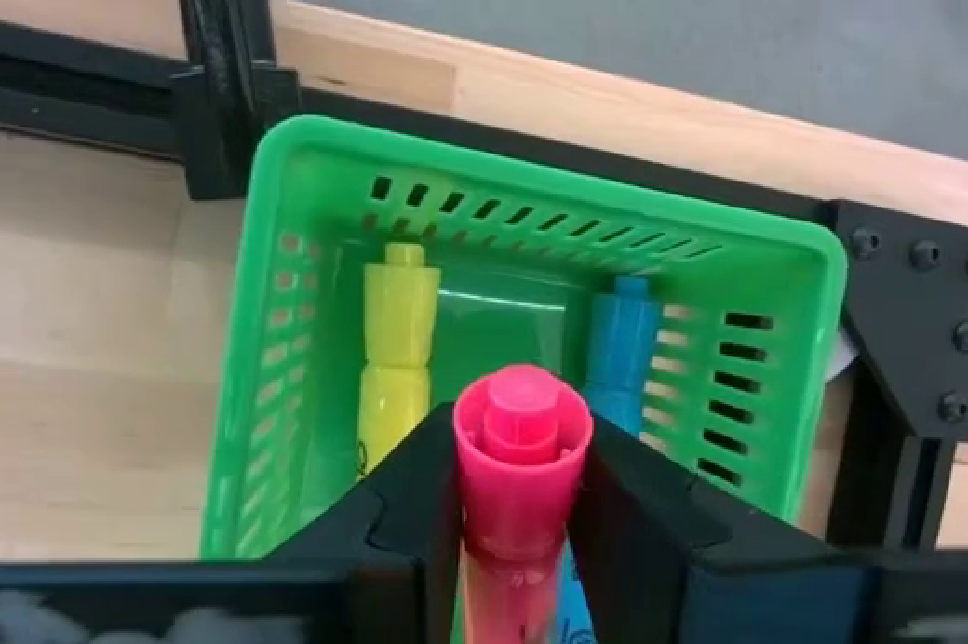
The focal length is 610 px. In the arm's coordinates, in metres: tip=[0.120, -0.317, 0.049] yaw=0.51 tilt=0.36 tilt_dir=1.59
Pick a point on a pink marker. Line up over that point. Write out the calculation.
Pink marker: pixel (522, 466)
Going straight down, the gripper lands at: (464, 389)
Offset right in the image ≈ -0.006 m (measured in the arm's xy plane; from this camera angle, the point appears right of the landing spot)
Offset up in the image ≈ 0.001 m
Image right, in the arm's axes = (cos(yaw), sin(yaw)) = (cos(0.51), sin(0.51)) = (0.873, 0.488)
Image up, in the arm's axes = (-sin(yaw), cos(yaw)) = (-0.488, 0.873)
Move = offset right × image right + offset up × image up = -0.006 × (0.873, 0.488) + 0.001 × (-0.488, 0.873) = (-0.006, -0.002) m
New position = tip + move = (0.120, -0.317) + (-0.006, -0.002) = (0.114, -0.319) m
Distance to move = √((-0.006)² + (-0.002)²) = 0.006 m
Already lined up (within 0.02 m)? 0.006 < 0.02, so yes
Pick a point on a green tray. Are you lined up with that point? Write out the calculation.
Green tray: pixel (304, 187)
Going straight down, the gripper lands at: (464, 389)
Offset right in the image ≈ -0.039 m
Offset up in the image ≈ 0.046 m
Image right, in the arm's axes = (cos(yaw), sin(yaw)) = (cos(0.51), sin(0.51)) = (0.873, 0.488)
Image up, in the arm's axes = (-sin(yaw), cos(yaw)) = (-0.488, 0.873)
Move = offset right × image right + offset up × image up = -0.039 × (0.873, 0.488) + 0.046 × (-0.488, 0.873) = (-0.056, 0.021) m
New position = tip + move = (0.120, -0.317) + (-0.056, 0.021) = (0.064, -0.296) m
Distance to move = √((-0.056)² + 0.021²) = 0.060 m
Lined up (within 0.02 m)? 0.060 ≥ 0.02, so no
